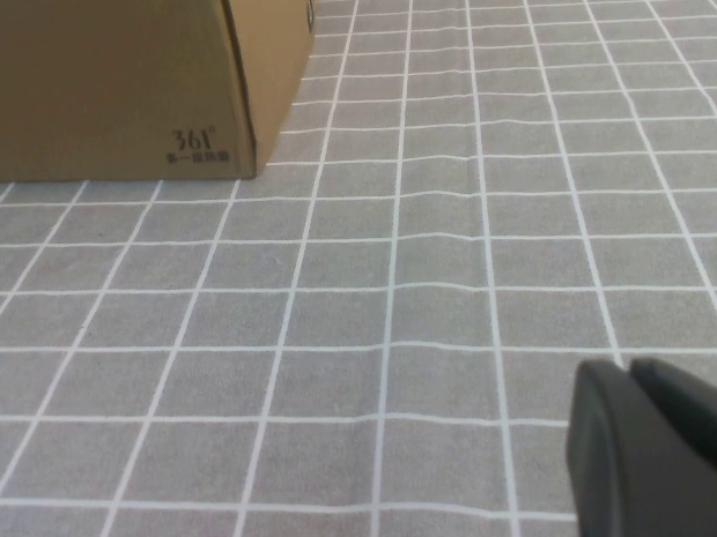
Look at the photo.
- the spot at 137,386 depth: 301 mm
- the spot at 422,95 depth: 488 mm
- the spot at 604,21 depth: 555 mm
- the spot at 178,320 depth: 331 mm
- the spot at 204,146 depth: 406 mm
